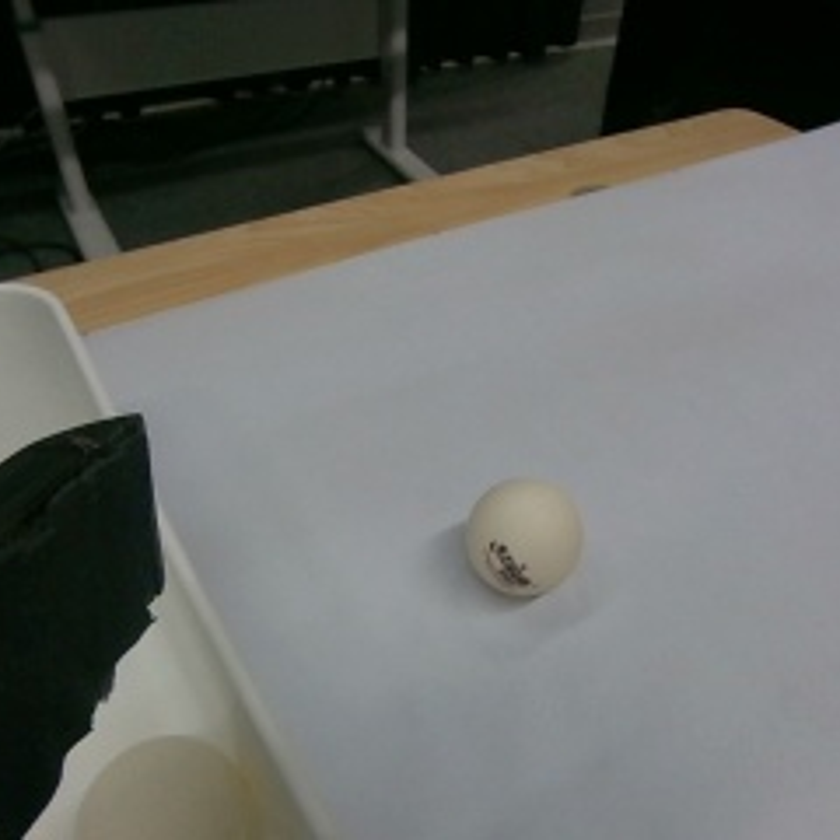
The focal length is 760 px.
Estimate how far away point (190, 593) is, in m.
0.152
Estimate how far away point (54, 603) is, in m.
0.064
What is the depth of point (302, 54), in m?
1.767
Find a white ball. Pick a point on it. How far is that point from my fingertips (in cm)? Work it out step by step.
Where the fingertips would meet: at (526, 472), depth ≈ 11.4 cm
White ball: at (523, 537), depth ≈ 24.6 cm
Ahead = object depth − fingertip depth = 24.6 − 11.4 = 13.2 cm
Right of the fingertips ≈ 1.0 cm
Down from the fingertips ≈ 3.0 cm
Distance = √(ahead² + right² + down²) = √(13.2² + 1.0² + 3.0²) = 13.6 cm
